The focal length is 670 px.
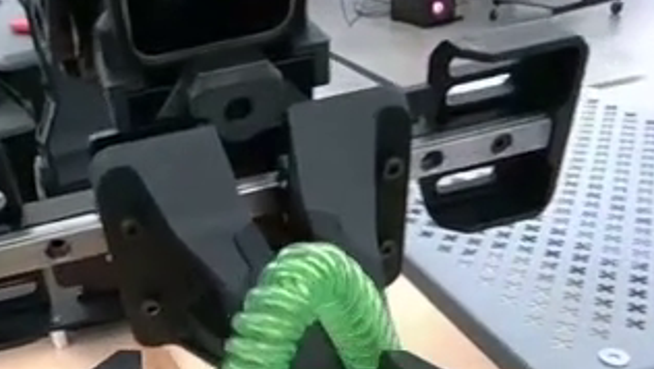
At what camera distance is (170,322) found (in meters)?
0.159

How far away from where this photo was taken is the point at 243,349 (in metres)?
0.096

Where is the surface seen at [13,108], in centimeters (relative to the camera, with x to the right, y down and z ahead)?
(-42.6, -10.6, 87.3)

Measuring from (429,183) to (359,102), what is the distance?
0.061 metres

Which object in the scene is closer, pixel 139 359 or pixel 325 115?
pixel 139 359

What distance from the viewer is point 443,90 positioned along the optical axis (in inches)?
7.39

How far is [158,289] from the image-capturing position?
0.506 ft

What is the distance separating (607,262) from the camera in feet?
1.041

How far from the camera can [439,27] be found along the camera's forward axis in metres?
4.679

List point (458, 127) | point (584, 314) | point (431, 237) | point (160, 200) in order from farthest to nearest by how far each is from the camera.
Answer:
1. point (431, 237)
2. point (584, 314)
3. point (458, 127)
4. point (160, 200)

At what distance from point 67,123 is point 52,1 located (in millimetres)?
216

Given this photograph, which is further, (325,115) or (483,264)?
(483,264)

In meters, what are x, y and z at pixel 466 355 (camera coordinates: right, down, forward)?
(0.099, 0.124, 0.500)

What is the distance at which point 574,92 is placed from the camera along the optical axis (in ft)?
0.627

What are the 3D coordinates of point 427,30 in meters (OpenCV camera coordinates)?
(0.608, -0.968, 4.625)

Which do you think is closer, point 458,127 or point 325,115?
point 325,115

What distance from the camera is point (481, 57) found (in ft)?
0.577

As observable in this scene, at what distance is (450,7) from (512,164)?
184.11 inches

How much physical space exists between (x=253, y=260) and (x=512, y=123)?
0.296ft

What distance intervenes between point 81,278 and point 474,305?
171 millimetres

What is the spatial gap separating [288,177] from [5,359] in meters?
0.444

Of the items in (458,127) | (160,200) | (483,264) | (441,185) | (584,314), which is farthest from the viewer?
(483,264)

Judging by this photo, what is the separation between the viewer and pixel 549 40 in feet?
0.592
